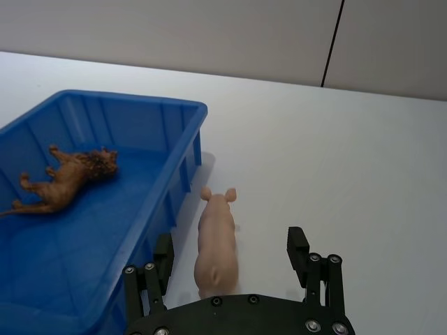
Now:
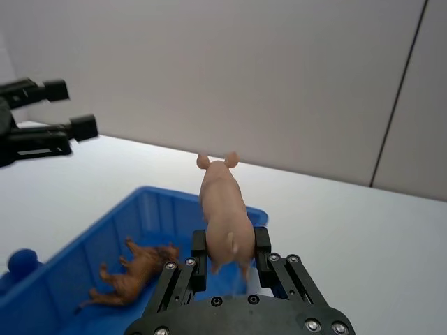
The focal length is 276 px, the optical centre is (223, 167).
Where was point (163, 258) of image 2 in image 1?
[95, 163]
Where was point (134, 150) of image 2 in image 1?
[63, 65]
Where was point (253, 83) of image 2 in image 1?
out of view
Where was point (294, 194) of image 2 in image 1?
[243, 98]
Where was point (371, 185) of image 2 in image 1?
[322, 85]
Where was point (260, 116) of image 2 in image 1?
[202, 13]
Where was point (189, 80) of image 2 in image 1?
out of view
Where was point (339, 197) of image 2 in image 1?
[288, 98]
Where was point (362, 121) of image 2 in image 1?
[313, 11]
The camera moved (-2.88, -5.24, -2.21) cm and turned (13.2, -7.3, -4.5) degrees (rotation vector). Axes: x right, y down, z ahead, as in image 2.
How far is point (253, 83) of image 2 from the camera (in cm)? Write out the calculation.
Same point in image 1: out of view, so can't triangulate
Depth: about 53.3 cm
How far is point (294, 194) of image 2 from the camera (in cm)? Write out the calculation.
Same point in image 1: (243, 98)
Lens distortion: small
Corrected for the turn = (243, 98) rotated by (-13.2, 7.3, 4.5) degrees = (281, 165)
Parallax in y = 165 - 194 = -29 px
Pixels from centre = 165 - 167 = -2 px
Depth = (focal length * move down - pixels from centre * move ahead) / parallax = (276 * (-5.24) - (-2) * (-2.21)) / (-29) = (-1446.24 - 4.42) / (-29) = -1450.66 / (-29) = 50.0 cm
